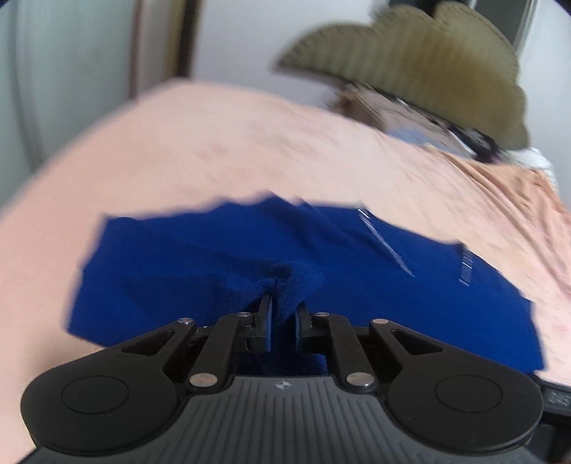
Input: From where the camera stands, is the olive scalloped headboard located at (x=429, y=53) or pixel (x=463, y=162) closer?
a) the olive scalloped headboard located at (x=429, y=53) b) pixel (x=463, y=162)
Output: b
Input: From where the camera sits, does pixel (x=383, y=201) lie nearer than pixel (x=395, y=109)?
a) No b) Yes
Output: b
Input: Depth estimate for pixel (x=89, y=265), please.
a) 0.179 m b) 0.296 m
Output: a
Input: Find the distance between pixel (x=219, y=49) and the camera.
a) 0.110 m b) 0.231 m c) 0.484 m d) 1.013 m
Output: d
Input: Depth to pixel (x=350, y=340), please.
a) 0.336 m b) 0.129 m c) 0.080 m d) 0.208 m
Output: c
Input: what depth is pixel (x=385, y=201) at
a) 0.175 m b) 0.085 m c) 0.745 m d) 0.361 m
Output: d
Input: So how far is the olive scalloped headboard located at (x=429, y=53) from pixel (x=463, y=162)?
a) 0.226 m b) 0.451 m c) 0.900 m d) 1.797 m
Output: c
